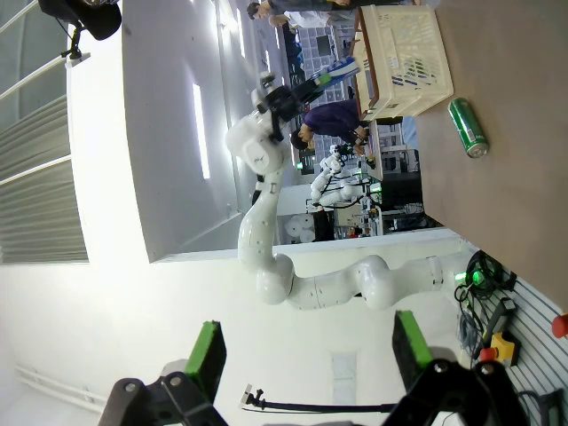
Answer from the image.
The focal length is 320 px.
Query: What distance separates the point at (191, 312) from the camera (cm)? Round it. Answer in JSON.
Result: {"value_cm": 174}
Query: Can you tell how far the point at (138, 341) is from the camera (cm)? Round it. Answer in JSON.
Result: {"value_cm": 188}
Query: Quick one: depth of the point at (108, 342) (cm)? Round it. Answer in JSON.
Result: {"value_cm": 195}
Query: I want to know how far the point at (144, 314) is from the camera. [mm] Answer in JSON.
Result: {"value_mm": 1850}
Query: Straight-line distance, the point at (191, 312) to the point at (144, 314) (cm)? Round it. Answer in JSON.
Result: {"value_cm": 36}
